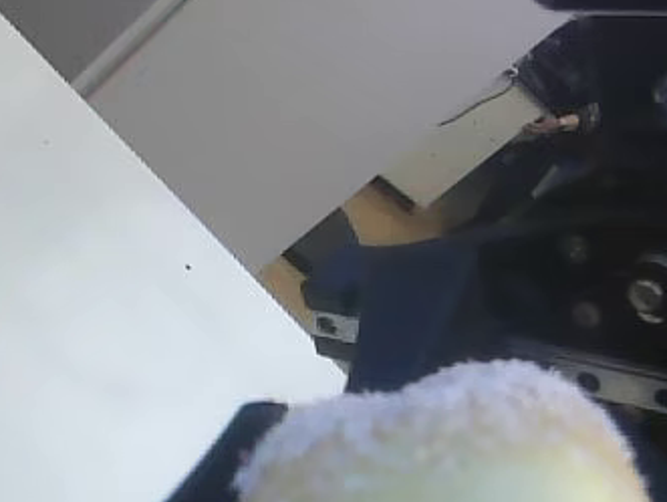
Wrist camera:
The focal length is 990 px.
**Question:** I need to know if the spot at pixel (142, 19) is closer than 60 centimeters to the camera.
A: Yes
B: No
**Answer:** B

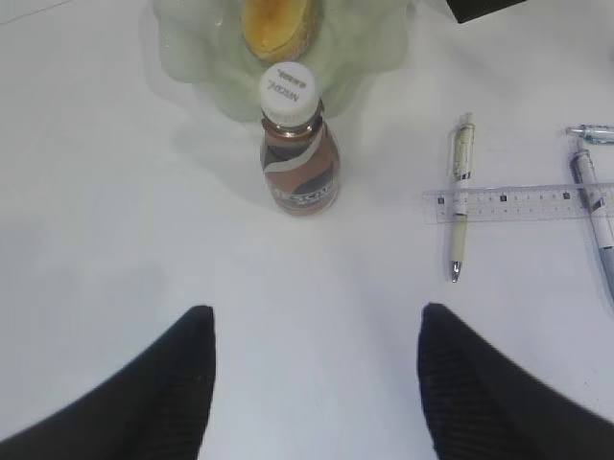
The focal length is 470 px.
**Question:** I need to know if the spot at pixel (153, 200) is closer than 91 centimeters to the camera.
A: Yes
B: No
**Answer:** A

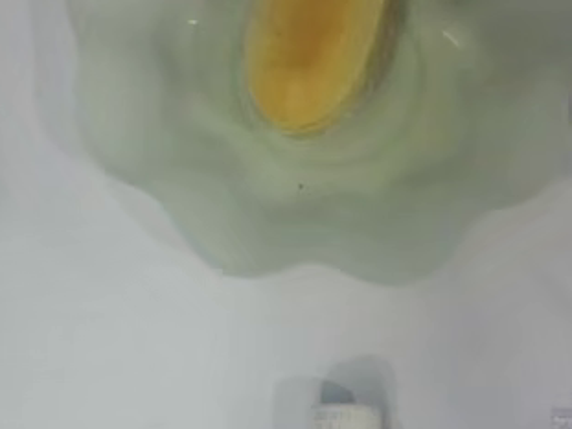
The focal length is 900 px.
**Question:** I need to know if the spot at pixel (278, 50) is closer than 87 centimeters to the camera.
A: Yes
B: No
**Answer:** A

